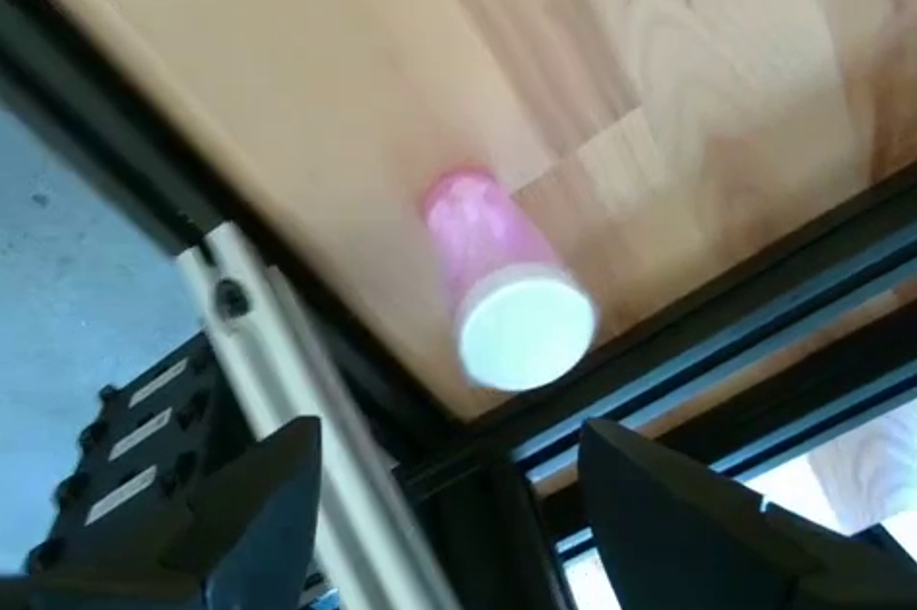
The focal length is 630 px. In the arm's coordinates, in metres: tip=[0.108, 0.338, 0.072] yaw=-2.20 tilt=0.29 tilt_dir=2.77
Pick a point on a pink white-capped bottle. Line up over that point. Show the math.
Pink white-capped bottle: pixel (489, 275)
Where the gripper would land: (418, 231)
Error right in the picture ≈ 0.009 m
Error up in the picture ≈ 0.016 m, after correcting for the viewing angle (in raw pixels, the point is below the landing spot)
Picture right, in the arm's axes = (cos(yaw), sin(yaw)) = (cos(-2.20), sin(-2.20)) = (-0.589, -0.808)
Picture up, in the arm's axes = (-sin(yaw), cos(yaw)) = (0.808, -0.589)
Move = error right × picture right + error up × picture up = 0.009 × (-0.589, -0.808) + 0.016 × (0.808, -0.589) = (0.008, -0.017) m
New position = tip + move = (0.108, 0.338) + (0.008, -0.017) = (0.116, 0.321) m
Distance to move = √(0.008² + (-0.017)²) = 0.019 m
Lined up already (within 0.02 m)? 0.019 < 0.02, so yes
